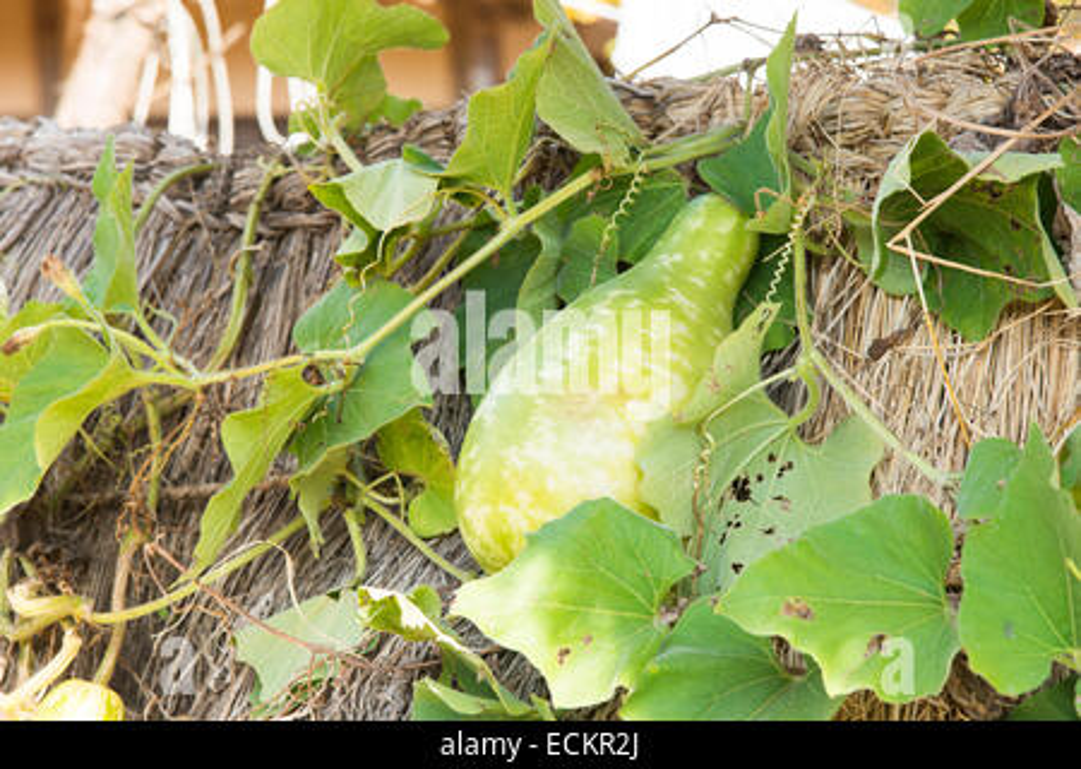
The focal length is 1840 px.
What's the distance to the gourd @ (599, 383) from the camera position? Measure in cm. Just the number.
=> 119
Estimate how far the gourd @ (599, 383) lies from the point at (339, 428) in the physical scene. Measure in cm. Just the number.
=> 21
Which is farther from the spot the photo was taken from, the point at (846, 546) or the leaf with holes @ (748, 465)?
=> leaf with holes @ (748, 465)
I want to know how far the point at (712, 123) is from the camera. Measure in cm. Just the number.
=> 133
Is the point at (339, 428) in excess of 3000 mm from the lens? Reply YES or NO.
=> NO
